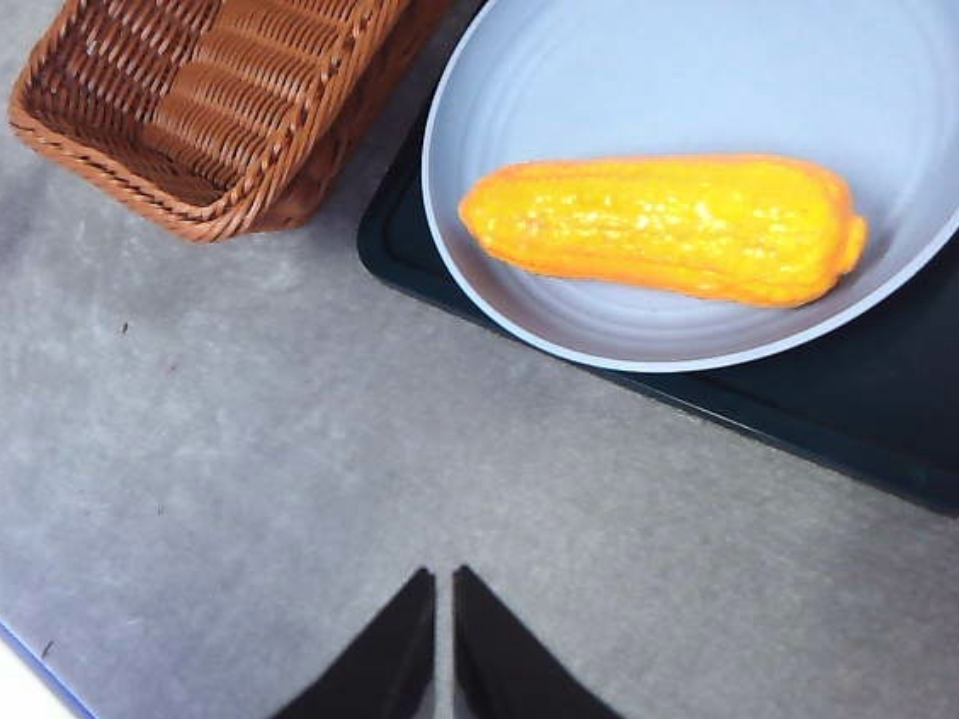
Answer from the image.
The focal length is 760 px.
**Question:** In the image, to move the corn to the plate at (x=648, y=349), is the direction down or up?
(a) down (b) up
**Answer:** (a) down

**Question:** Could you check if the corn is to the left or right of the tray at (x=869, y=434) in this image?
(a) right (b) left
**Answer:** (b) left

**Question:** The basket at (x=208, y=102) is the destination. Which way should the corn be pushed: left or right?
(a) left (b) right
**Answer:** (a) left

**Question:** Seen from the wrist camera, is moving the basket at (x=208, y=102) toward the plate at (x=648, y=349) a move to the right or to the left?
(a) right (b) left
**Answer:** (a) right

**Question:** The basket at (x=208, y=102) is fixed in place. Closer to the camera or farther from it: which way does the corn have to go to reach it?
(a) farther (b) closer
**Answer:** (a) farther

